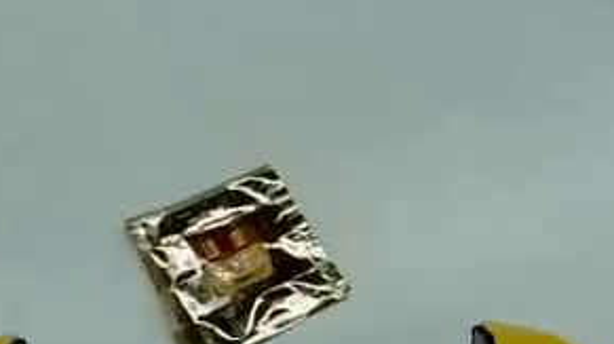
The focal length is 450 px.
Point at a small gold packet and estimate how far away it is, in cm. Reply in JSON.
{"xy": [241, 269], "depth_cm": 15.8}
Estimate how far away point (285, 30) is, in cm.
24.8
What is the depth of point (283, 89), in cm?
21.8
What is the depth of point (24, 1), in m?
0.265
